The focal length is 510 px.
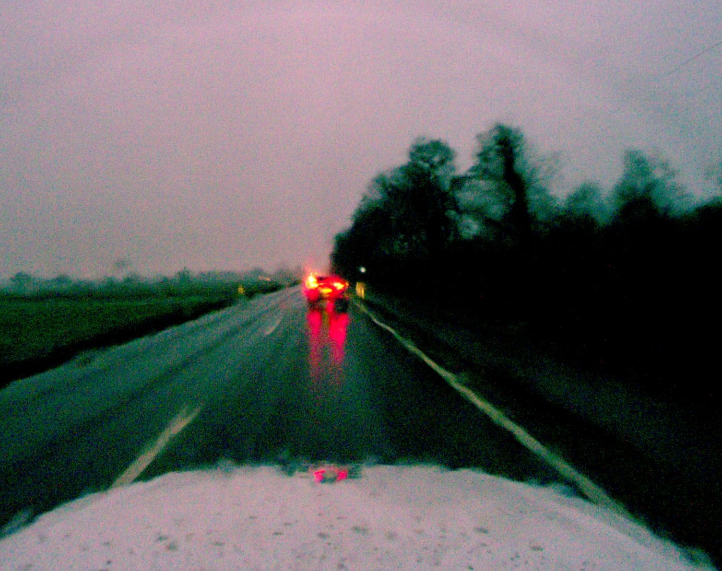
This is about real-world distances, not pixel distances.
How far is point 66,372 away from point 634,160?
50501 millimetres

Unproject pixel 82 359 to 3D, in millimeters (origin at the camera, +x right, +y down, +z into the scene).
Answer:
(-6052, 1576, 10488)

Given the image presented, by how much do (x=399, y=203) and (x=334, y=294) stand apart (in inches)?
881

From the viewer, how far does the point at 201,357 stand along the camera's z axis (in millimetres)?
9795

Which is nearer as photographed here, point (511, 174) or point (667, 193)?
point (511, 174)

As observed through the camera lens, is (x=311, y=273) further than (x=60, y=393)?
Yes

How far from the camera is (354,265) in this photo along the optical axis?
76.8 m

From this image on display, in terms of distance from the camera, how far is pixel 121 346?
1194cm

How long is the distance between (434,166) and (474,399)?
4068 centimetres

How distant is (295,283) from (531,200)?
1725 centimetres

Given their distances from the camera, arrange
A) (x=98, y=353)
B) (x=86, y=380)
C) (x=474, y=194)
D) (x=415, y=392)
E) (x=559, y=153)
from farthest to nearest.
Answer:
(x=474, y=194) → (x=559, y=153) → (x=98, y=353) → (x=86, y=380) → (x=415, y=392)

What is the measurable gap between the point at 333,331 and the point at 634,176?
37439 mm

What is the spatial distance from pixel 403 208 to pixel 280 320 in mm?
29774

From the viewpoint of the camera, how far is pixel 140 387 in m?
7.16

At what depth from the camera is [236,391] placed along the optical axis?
6.71 meters

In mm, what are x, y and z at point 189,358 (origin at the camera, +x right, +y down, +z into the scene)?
(-3363, 1389, 9604)

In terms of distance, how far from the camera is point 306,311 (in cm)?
2291

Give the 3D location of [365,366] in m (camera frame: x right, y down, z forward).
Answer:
(0.04, 1.33, 8.50)

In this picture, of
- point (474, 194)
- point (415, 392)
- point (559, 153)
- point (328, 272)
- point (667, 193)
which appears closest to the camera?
point (415, 392)

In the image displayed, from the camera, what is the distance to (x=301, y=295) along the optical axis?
23.0 m

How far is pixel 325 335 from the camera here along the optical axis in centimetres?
2292

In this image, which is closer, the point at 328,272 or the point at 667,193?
the point at 328,272

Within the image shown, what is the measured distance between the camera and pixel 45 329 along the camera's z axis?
29315 millimetres
